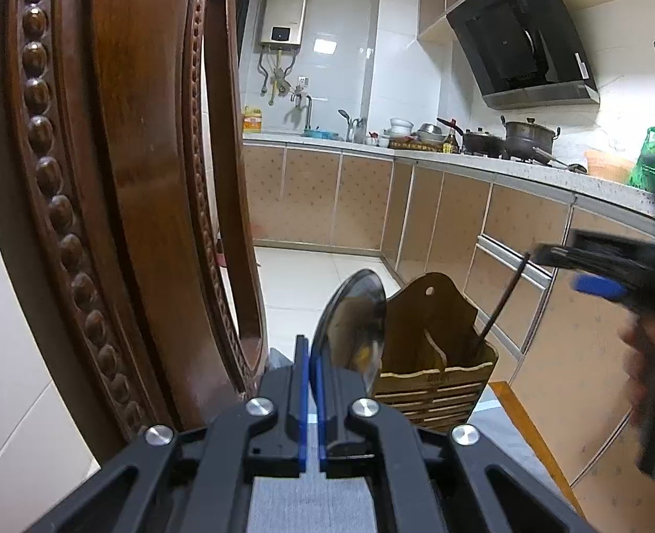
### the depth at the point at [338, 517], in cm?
24.9 cm.

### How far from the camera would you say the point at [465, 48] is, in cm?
151.1 cm.

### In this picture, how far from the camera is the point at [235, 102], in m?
0.287 m.

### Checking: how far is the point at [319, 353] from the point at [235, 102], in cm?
27.7 cm.

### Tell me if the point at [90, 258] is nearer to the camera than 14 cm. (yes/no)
Yes.

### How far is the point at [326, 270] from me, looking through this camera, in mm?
2050 mm.

